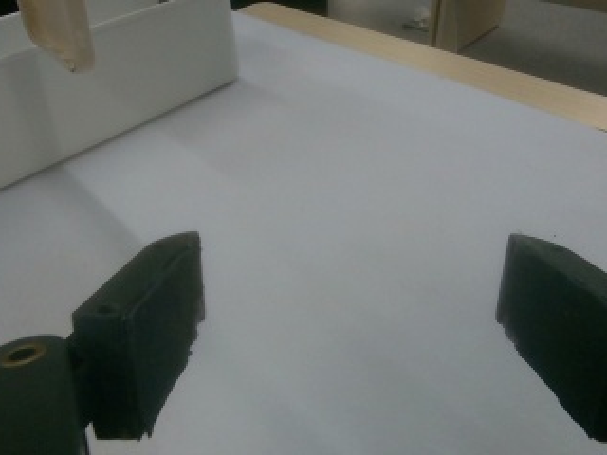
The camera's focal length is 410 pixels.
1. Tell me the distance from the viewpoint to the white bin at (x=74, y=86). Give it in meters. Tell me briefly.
Looks like 0.336 meters.
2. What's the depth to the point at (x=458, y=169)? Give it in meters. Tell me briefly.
The camera is 0.311 meters from the point at (x=458, y=169).
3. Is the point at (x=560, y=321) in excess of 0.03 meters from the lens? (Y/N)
Y
